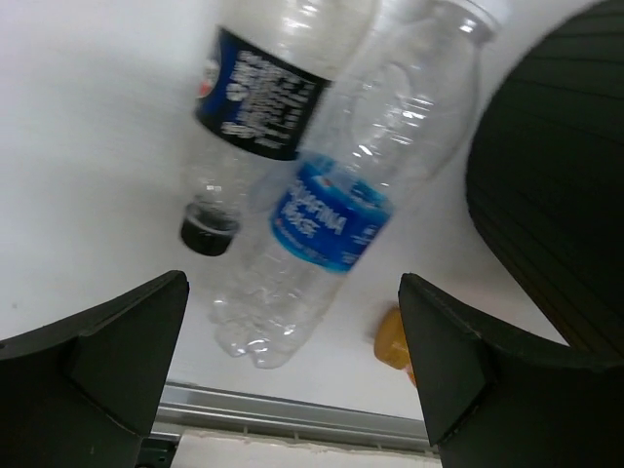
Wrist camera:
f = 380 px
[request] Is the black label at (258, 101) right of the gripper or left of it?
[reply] left
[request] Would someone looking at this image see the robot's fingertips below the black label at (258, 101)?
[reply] yes
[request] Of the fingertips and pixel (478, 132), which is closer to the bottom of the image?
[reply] the fingertips
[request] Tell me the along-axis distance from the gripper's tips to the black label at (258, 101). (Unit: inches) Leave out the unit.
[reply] 2.4
